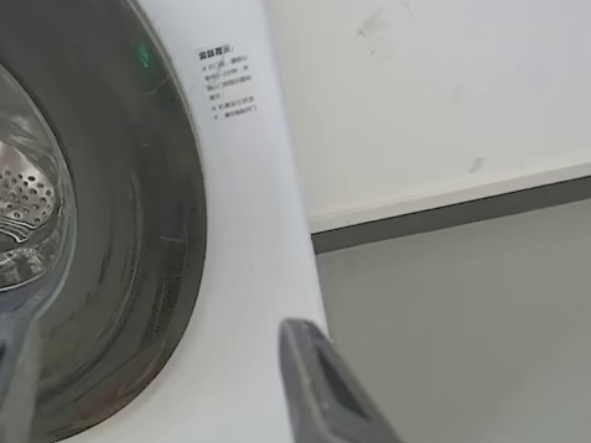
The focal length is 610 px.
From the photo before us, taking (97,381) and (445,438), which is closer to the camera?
(97,381)

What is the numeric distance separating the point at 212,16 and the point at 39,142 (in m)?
0.171

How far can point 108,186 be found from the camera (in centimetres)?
40.6

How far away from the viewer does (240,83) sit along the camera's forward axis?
41.4 centimetres

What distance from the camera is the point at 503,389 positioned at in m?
0.814

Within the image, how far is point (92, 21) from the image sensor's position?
346mm

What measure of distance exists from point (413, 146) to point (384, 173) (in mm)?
60

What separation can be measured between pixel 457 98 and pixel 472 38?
88mm

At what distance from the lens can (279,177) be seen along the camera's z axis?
1.465 feet

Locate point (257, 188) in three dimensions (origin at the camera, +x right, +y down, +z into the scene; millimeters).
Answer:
(-29, -24, 448)

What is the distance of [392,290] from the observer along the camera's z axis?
103.3 centimetres

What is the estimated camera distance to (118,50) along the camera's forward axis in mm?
355

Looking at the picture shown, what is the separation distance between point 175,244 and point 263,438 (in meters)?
0.247

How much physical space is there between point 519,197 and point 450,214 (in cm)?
11.1

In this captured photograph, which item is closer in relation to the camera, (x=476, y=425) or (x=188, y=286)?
(x=188, y=286)

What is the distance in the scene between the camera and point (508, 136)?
1.100 m

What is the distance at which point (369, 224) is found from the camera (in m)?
1.143

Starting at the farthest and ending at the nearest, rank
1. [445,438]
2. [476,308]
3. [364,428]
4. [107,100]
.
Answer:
[476,308] > [445,438] > [107,100] > [364,428]

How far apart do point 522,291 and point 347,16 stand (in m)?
0.476

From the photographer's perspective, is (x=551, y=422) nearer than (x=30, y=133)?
No

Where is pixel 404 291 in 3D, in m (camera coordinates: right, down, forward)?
(0.166, 0.112, 1.029)

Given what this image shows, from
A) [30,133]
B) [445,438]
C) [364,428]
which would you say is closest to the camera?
[364,428]

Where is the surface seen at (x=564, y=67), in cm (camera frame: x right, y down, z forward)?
(39.0, -22.5, 106.3)
